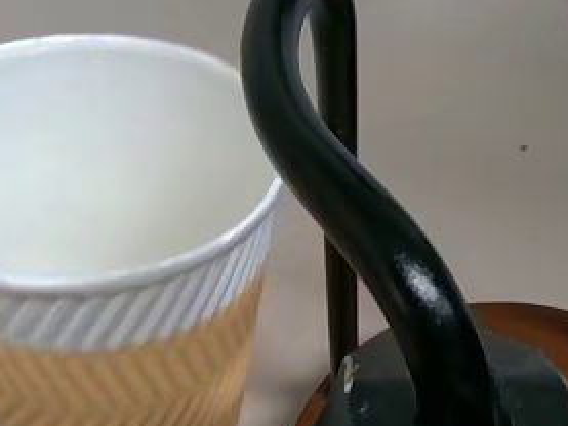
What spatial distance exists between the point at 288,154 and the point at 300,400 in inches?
5.68

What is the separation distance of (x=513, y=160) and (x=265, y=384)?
0.135 meters

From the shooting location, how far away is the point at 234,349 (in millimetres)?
162

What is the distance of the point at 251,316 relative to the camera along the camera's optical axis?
16.6 cm

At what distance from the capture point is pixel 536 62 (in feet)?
1.114

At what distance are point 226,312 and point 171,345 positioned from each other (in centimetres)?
1.3

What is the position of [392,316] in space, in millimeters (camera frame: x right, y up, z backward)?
(10, -9, -72)

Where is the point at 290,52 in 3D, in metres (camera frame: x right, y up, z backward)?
(0.001, 0.015, -0.080)

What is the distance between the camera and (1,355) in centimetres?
14.0

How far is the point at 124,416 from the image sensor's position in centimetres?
15.2

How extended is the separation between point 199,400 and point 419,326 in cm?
9.8

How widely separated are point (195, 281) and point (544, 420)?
0.079 metres

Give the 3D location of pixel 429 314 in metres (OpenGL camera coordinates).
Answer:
(0.013, -0.009, -0.071)

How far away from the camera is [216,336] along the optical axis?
15.2 cm

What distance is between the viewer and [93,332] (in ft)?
0.441

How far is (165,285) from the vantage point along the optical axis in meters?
0.134

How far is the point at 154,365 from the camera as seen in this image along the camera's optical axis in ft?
0.475
